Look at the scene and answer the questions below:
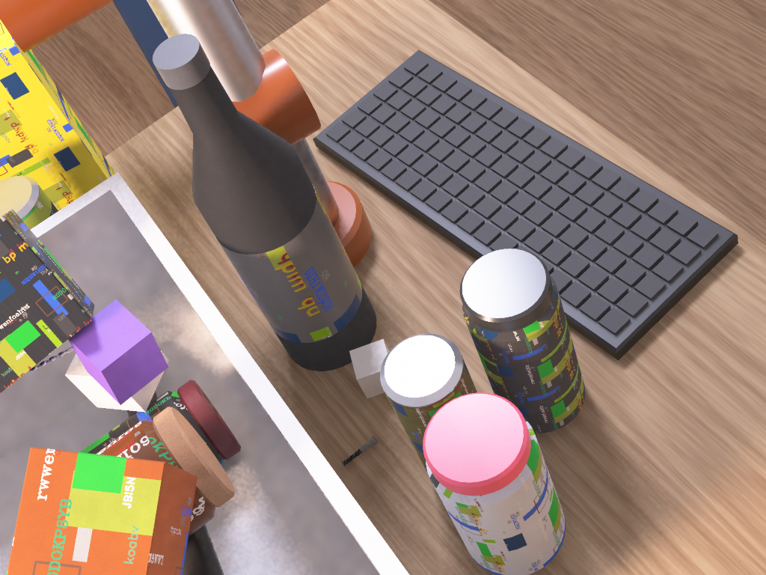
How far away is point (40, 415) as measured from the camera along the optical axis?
96.4 centimetres

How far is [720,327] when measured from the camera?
0.861 m

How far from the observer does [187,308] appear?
0.979m

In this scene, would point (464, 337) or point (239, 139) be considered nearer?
point (239, 139)

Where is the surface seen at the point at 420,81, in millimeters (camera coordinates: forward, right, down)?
(1069, 33, -180)

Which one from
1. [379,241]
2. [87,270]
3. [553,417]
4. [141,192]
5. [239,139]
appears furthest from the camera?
[141,192]

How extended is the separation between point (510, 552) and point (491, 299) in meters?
0.158

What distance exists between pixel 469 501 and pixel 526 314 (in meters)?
0.119

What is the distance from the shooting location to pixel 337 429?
90.0 cm

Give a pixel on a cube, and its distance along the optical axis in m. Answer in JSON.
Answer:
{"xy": [118, 352], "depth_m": 0.797}

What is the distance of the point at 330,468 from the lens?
26.79 inches

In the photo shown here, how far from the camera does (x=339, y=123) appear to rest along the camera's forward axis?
1066mm

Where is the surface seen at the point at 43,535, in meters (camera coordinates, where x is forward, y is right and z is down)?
(0.641, -0.179, 0.131)

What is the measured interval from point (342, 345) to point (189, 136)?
32.6cm

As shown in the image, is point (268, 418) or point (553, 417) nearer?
point (553, 417)

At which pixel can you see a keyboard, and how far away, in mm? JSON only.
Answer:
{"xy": [527, 198], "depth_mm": 957}

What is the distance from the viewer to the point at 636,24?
2290mm

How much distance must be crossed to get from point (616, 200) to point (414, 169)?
0.175 m

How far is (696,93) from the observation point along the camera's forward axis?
2.147 metres
